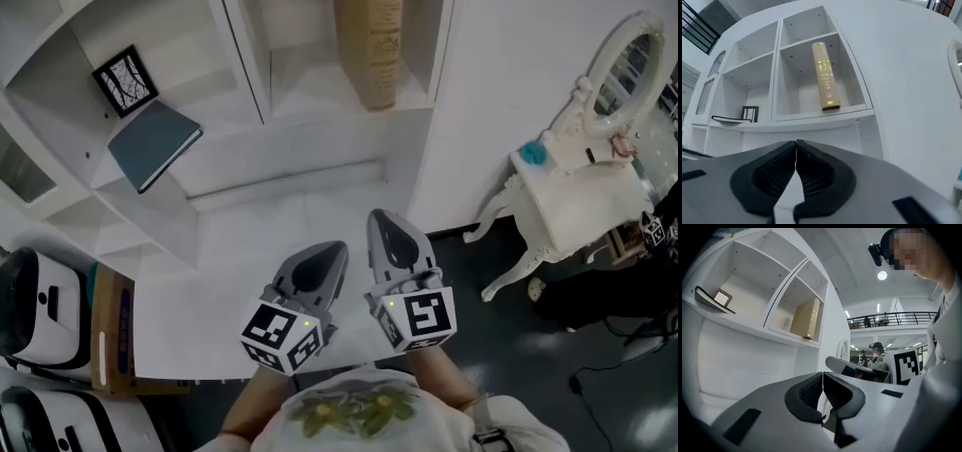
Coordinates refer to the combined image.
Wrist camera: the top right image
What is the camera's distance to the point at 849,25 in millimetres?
637

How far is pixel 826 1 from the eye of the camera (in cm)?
83.5

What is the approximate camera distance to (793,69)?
488 mm

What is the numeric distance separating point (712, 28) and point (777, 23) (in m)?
3.012

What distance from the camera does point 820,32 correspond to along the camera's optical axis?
0.577 metres

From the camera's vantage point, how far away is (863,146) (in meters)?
0.423

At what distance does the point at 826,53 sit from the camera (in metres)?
0.283

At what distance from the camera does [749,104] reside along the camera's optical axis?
598 mm

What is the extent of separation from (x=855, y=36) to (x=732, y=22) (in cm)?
443.4

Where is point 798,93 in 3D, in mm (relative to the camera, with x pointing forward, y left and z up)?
(551, 126, 102)

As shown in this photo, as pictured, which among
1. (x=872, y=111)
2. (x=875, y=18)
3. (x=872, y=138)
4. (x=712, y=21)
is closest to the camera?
(x=872, y=111)

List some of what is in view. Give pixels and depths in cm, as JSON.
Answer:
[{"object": "tan book", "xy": [826, 75], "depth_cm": 26.2}]

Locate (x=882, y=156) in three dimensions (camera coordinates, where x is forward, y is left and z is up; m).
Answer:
(0.242, -0.148, -0.111)

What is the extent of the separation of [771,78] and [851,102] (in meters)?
0.338

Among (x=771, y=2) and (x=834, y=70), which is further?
(x=771, y=2)

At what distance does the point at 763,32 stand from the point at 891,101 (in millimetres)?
876

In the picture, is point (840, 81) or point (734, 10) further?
point (734, 10)

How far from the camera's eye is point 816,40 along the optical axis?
1.148ft
